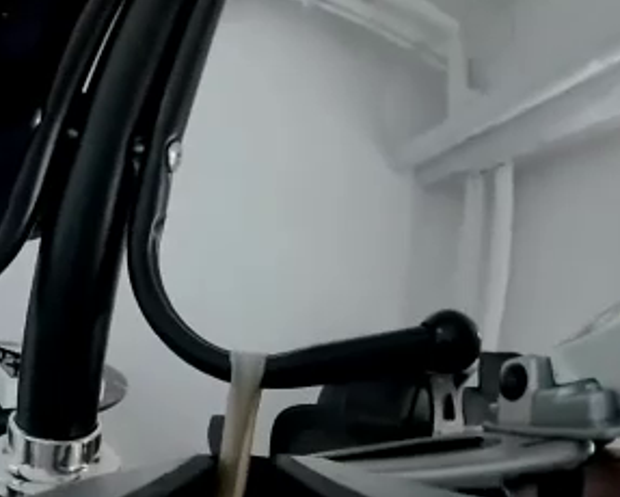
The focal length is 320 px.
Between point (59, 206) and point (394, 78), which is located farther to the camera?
point (394, 78)

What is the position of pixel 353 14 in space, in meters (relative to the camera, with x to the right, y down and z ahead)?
(0.288, -1.338, 1.730)

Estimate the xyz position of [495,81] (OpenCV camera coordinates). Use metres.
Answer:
(1.097, -0.981, 1.779)

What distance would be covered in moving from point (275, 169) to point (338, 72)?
0.797 metres

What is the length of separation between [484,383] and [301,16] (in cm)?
220.4

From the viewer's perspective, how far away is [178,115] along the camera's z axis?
11.2 cm

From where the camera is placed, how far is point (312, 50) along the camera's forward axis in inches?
74.92

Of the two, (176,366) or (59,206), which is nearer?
(59,206)

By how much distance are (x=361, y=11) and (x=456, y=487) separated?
7.152 ft

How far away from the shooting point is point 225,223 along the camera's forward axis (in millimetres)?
1549

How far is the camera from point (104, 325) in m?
0.097

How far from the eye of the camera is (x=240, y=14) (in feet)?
5.875

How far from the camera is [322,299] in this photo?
1.678 meters

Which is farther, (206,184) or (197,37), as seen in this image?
(206,184)

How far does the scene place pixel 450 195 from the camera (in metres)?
2.129

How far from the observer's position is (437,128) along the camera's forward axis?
1.681m

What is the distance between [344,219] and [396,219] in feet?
1.123
